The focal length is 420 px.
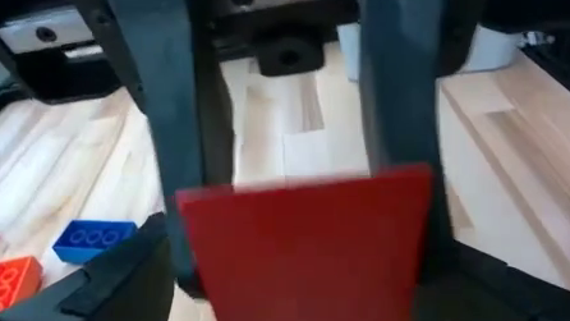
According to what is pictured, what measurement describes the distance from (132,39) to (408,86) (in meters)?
0.058

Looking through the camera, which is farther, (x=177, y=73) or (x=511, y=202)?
(x=511, y=202)

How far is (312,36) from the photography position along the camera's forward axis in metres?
0.132

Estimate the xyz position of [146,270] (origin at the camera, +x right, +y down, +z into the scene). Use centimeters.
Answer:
(-2.7, 2.1, 7.7)

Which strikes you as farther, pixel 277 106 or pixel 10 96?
pixel 10 96

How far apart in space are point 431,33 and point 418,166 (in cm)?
2.9

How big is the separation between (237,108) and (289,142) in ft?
0.349

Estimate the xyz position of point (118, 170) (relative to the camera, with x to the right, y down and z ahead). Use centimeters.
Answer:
(-18.1, 1.1, 43.3)

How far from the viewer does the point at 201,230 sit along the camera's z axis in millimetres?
63

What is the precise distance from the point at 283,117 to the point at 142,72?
1.267ft

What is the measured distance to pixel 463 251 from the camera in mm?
86

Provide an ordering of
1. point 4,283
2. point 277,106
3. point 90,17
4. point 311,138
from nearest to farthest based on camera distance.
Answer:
1. point 90,17
2. point 4,283
3. point 311,138
4. point 277,106

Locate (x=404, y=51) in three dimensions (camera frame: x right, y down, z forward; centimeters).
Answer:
(2.2, -2.0, 7.9)

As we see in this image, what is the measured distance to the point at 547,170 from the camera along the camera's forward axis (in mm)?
344

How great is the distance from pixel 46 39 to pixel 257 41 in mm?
65

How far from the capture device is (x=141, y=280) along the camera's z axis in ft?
0.247

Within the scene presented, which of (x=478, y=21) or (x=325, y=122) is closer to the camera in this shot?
(x=478, y=21)

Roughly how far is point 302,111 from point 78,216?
0.259m

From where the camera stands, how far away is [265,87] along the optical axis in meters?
0.532

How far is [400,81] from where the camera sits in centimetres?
7.7

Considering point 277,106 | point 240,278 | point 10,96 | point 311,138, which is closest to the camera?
point 240,278

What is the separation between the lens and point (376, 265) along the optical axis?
0.067m

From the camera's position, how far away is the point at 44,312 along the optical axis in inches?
2.19
